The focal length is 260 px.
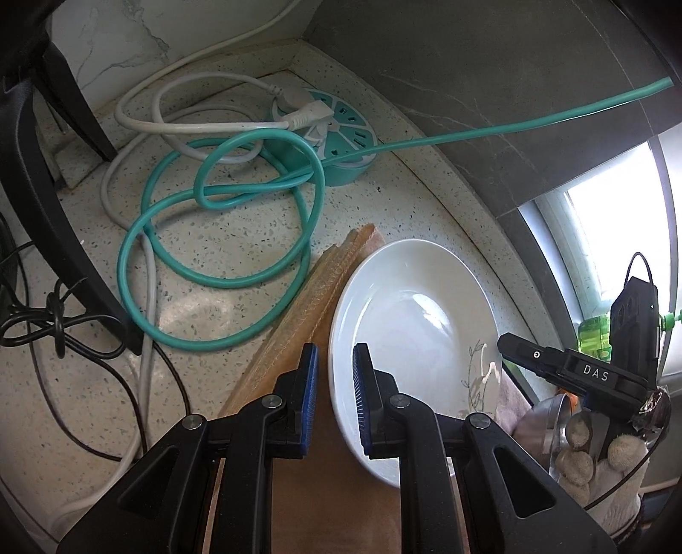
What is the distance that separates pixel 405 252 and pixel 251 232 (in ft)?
0.371

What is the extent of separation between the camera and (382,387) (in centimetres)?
9.0

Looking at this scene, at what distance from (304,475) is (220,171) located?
22.8 cm

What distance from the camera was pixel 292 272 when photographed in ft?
0.639

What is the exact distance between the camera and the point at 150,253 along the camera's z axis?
0.453 ft

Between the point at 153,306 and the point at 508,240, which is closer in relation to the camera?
the point at 153,306

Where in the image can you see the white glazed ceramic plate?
(408, 315)

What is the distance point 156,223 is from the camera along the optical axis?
0.153 metres

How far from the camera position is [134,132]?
136 mm

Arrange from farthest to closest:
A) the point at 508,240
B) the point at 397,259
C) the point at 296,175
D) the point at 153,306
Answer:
the point at 508,240, the point at 296,175, the point at 397,259, the point at 153,306

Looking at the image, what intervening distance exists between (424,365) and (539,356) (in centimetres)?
9.8

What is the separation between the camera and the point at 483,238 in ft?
1.052

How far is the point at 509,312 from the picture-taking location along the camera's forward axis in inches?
13.93

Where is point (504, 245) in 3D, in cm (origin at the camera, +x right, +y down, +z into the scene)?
(23.2, -5.3, 30.8)

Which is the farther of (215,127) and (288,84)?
(288,84)

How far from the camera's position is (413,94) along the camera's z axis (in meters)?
0.237

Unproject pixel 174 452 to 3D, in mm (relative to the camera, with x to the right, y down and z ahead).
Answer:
(-46, 48, 52)

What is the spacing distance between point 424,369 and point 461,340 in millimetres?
51
